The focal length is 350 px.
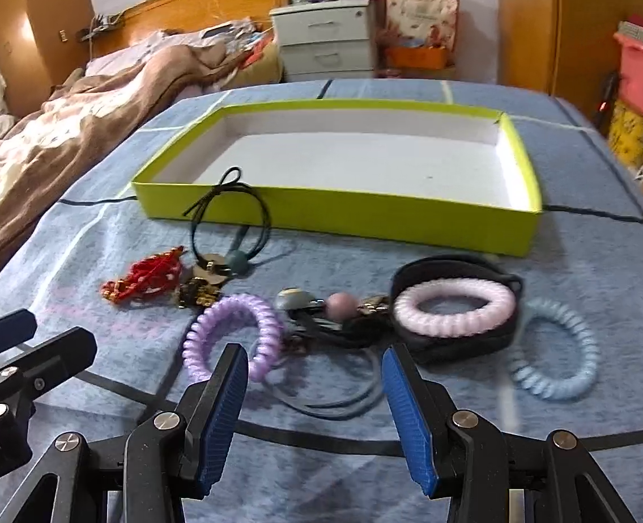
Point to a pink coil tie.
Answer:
[454, 311]

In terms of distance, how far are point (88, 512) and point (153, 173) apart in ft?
0.850

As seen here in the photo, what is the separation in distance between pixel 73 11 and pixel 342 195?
2633mm

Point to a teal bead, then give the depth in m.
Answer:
(237,262), 0.193 m

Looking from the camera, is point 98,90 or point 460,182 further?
point 98,90

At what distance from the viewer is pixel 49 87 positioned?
148.3 cm

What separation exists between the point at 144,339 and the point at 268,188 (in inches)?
4.36

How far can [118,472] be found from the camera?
6.0 centimetres

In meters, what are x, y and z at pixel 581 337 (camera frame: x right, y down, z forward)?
(0.130, 0.037, 0.135)

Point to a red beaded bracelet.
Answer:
[145,277]

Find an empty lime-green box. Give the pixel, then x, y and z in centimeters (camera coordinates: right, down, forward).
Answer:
[332,209], at (0.6, -3.0, 19.6)

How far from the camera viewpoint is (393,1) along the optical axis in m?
1.254

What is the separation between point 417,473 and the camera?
72mm

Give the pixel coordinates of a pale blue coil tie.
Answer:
(556, 356)

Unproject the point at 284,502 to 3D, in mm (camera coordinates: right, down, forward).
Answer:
(-13, 89, 107)

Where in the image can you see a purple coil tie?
[233,333]

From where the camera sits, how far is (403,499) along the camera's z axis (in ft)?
0.341

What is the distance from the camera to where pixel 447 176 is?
241 mm

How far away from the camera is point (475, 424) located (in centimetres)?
7.3

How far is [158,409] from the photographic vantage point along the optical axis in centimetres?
13.8

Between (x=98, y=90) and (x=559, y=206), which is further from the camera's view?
(x=98, y=90)

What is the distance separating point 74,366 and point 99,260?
0.454 feet
